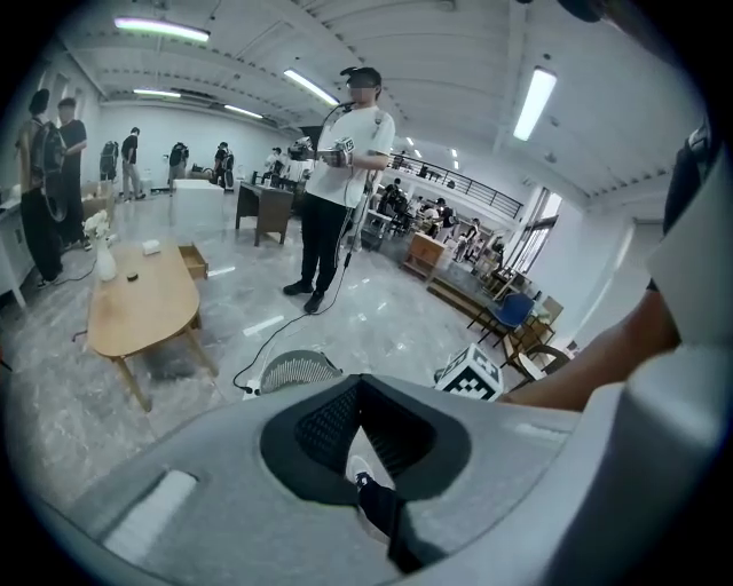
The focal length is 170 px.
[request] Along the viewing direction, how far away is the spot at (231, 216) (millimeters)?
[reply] 2722 mm
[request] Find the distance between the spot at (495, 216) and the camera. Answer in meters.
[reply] 3.469 m
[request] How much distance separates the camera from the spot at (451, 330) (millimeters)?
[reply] 2002 mm
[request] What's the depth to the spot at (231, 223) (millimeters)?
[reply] 2450 mm
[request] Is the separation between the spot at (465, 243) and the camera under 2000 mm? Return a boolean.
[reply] False
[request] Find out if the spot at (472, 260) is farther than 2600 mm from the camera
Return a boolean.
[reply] True
